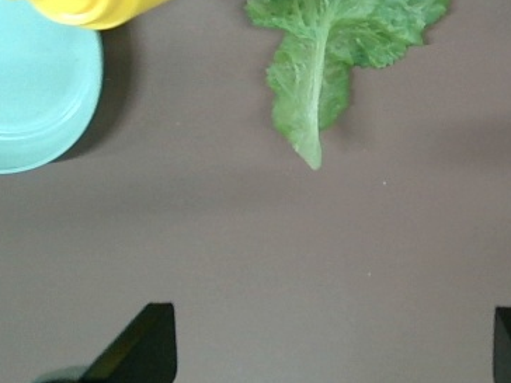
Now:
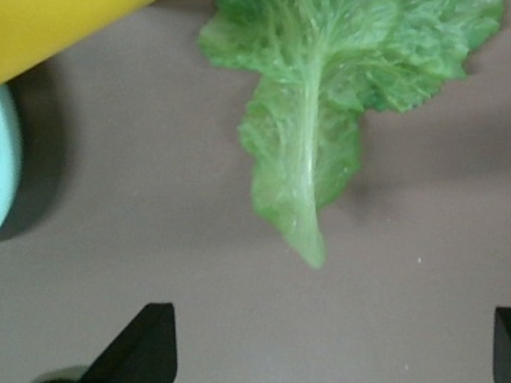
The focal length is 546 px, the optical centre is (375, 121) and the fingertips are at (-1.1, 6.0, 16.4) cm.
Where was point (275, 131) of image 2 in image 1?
[293, 72]
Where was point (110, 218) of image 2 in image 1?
[158, 141]
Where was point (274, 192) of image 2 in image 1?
[289, 114]
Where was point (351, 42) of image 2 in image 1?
[350, 13]
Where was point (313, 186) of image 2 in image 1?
[317, 111]
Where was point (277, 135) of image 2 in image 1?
[294, 75]
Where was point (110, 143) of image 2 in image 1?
[165, 82]
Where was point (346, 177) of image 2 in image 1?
[337, 111]
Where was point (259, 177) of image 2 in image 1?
[278, 105]
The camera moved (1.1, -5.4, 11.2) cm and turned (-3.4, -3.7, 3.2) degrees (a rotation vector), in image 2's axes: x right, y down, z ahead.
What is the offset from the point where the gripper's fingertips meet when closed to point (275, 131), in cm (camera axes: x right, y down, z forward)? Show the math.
Match in image 1: (293, 72)
Lens distortion: small
Without the rotation = (293, 72) rotated by (3.4, 3.7, -3.2) degrees = (325, 43)
Parallax in y = 43 - 131 = -88 px
Pixels from centre = 43 - 121 = -78 px
Depth = (focal length · move down - pixels from centre · move ahead) / parallax = (546 · (-5.4) - (-78) · 11.2) / (-88) = (-2948.4 - (-873.6)) / (-88) = -2074.8 / (-88) = 23.6 cm
Right of the camera = (x - centre x) · depth / focal length = (275 - 375) · 23.6 / 546 = -4.3 cm
Down from the camera = (y - centre y) · depth / focal length = (131 - 121) · 23.6 / 546 = 0.4 cm
From the fingertips = (right, down, depth) - fingertips = (-4.3, 0.4, 23.6) - (-1.1, 6.0, 16.4) = (-3.2, -5.6, 7.2) cm
Between the fingers? no
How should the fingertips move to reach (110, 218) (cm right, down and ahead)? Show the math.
Match in image 1: (158, 141)
Lens distortion: small
Without the rotation = (158, 141) rotated by (3.4, 3.7, -3.2) degrees = (199, 119)
Parallax in y = 119 - 218 = -99 px
Pixels from centre = 119 - 121 = -2 px
Depth = (focal length · move down - pixels from centre · move ahead) / parallax = (546 · (-5.4) - (-2) · 11.2) / (-99) = (-2948.4 - (-22.4)) / (-99) = -2926 / (-99) = 29.6 cm
Right of the camera = (x - centre x) · depth / focal length = (110 - 375) · 29.6 / 546 = -14.4 cm
Down from the camera = (y - centre y) · depth / focal length = (218 - 121) · 29.6 / 546 = 5.3 cm
From the fingertips = (right, down, depth) - fingertips = (-14.4, 5.3, 29.6) - (-1.1, 6.0, 16.4) = (-13.3, -0.7, 13.2) cm
Between the fingers? no
